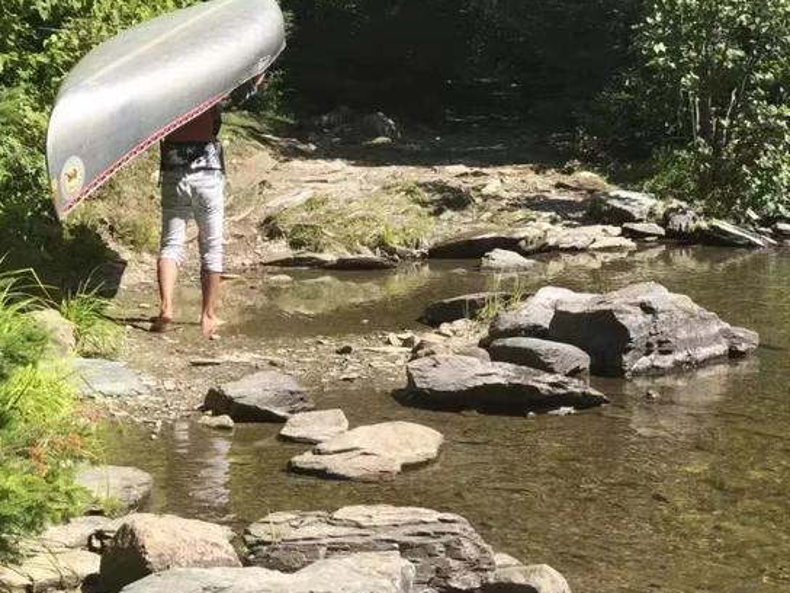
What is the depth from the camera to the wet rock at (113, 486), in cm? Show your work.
Edges: (75, 484), (152, 486)
True size across the view ≈ 30.4 cm
Apparent size = sqrt((152 - 75)^2 + (486 - 484)^2) = 77 px
Focal length ≈ 1440 px
Distance from the camera = focal length * true size / apparent size = 1440 * 30.4 / 77 = 568.5 cm
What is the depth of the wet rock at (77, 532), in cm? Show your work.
Edges: (21, 548), (121, 518)
True size across the view ≈ 37.3 cm
Apparent size = sqrt((121 - 21)^2 + (548 - 518)^2) = 104 px
Distance from the camera = focal length * true size / apparent size = 1440 * 37.3 / 104 = 516.5 cm
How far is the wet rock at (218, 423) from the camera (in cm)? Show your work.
Edges: (197, 422), (235, 422)
True size across the view ≈ 18.2 cm
Apparent size = 235 - 197 = 38 px
Distance from the camera = focal length * true size / apparent size = 1440 * 18.2 / 38 = 689.7 cm
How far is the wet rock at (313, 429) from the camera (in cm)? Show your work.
Edges: (278, 433), (349, 422)
True size across the view ≈ 33.4 cm
Apparent size = sqrt((349 - 278)^2 + (433 - 422)^2) = 72 px
Distance from the camera = focal length * true size / apparent size = 1440 * 33.4 / 72 = 668.0 cm
